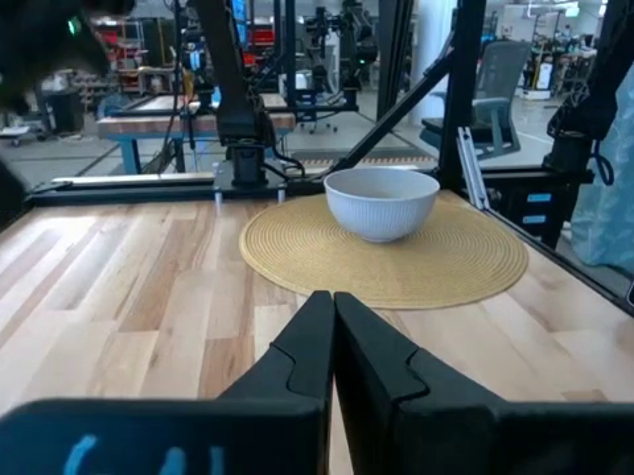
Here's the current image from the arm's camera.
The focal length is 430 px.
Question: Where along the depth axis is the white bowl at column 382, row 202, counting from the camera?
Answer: Close to 517mm.

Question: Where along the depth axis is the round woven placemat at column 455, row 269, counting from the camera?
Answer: Close to 514mm.

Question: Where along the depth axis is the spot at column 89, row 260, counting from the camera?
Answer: Close to 535mm.

